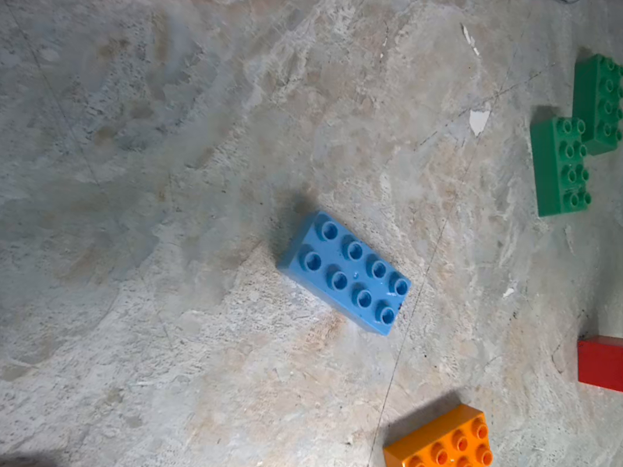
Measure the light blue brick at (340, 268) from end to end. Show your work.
Physical size: about 6.6 cm
Endpoints: (295, 236), (399, 309)
Size in pixels = sqrt((399 - 295)^2 + (309 - 236)^2) = 127 px
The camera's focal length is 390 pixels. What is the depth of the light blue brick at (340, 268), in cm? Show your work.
Distance = focal length * physical size / size in pixels = 390 * 6.6 / 127 = 20.3 cm
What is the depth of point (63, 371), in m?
0.15
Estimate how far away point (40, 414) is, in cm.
15.0
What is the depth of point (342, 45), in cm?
21.4
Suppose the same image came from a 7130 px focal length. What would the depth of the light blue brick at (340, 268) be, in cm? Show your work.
Distance = focal length * physical size / size in pixels = 7130 * 6.6 / 127 = 370.5 cm
